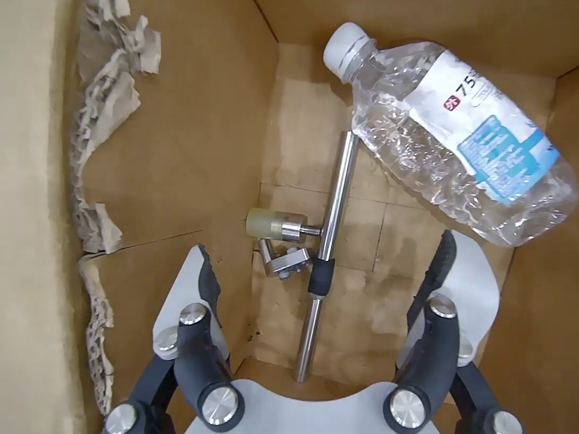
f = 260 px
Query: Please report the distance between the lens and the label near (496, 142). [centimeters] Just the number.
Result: 14.3
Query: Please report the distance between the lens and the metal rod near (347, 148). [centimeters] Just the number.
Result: 19.7
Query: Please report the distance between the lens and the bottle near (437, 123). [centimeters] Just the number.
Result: 15.2
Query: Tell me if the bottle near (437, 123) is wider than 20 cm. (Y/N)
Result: N
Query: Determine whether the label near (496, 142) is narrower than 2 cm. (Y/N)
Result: N
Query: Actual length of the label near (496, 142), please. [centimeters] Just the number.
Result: 8.9
